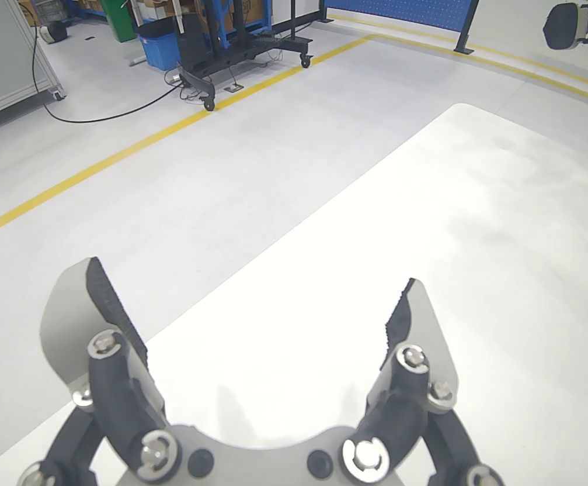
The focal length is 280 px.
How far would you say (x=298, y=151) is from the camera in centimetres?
161.6

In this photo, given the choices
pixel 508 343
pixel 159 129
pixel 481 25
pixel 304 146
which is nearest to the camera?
pixel 508 343

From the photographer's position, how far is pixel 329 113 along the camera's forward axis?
1.905 metres

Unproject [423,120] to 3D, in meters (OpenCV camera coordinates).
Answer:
(0.794, -0.752, 1.840)

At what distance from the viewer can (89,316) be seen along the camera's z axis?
8.1 cm

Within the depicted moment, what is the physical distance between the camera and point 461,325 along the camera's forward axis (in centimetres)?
31.9

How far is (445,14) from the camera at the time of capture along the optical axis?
263.0 cm

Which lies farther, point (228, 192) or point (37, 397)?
point (228, 192)

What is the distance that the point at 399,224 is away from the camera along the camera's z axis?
0.414 m

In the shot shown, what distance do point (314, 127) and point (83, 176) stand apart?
1.390m

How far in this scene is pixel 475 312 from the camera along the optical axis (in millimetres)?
330

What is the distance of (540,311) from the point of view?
0.337 metres

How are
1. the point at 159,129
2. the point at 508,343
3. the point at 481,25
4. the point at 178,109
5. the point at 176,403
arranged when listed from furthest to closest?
the point at 481,25 > the point at 178,109 > the point at 159,129 > the point at 508,343 > the point at 176,403

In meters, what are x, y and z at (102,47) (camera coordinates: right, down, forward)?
(-2.250, -2.335, 3.127)

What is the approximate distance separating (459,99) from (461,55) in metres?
0.930

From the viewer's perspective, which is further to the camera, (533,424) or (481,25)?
(481,25)

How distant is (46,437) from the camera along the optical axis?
0.697 ft

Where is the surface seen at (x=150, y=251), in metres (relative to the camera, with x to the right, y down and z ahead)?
(-0.616, 0.035, 1.143)

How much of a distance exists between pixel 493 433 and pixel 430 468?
0.244 feet

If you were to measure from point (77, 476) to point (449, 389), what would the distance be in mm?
109

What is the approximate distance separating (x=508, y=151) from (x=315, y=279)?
1.536 ft

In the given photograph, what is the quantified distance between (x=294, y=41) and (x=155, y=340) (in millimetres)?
2694
